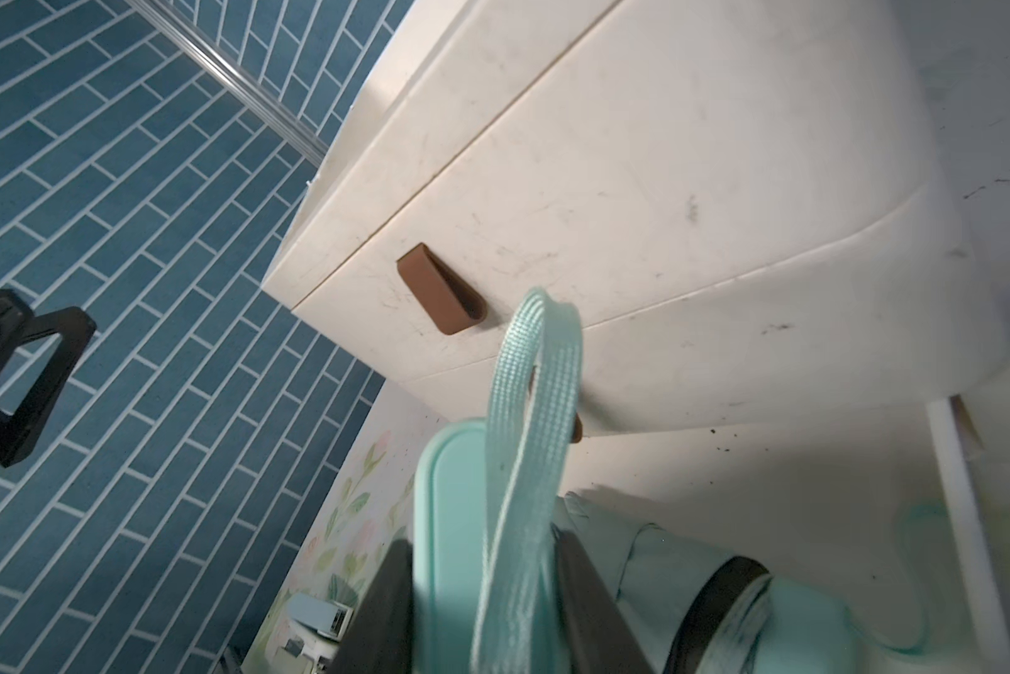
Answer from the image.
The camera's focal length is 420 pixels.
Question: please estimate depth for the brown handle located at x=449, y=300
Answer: 165 mm.

